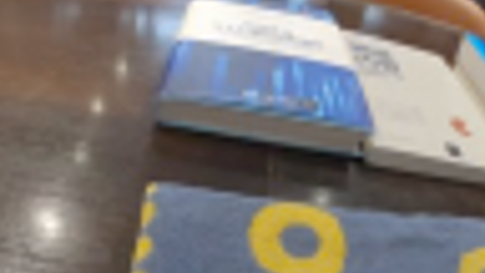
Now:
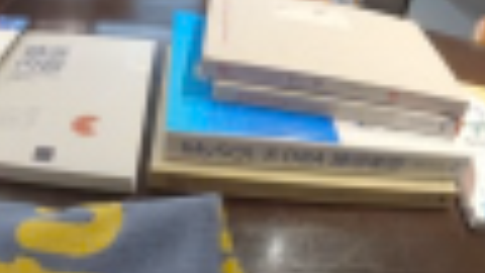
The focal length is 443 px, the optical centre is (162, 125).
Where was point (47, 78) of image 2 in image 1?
[395, 77]
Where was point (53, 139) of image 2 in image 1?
[450, 136]
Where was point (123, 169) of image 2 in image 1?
out of view
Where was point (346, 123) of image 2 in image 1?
out of view
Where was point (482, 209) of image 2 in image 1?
out of view
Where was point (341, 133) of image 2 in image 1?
out of view
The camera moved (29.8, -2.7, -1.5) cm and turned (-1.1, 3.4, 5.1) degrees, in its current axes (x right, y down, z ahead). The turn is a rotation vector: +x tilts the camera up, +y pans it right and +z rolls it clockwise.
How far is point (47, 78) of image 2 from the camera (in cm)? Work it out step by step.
Same point in image 1: (395, 77)
Lens distortion: too large to triangulate
Depth ≈ 39.9 cm
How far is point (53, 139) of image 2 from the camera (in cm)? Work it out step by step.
Same point in image 1: (450, 136)
Lens distortion: too large to triangulate
Depth ≈ 33.3 cm
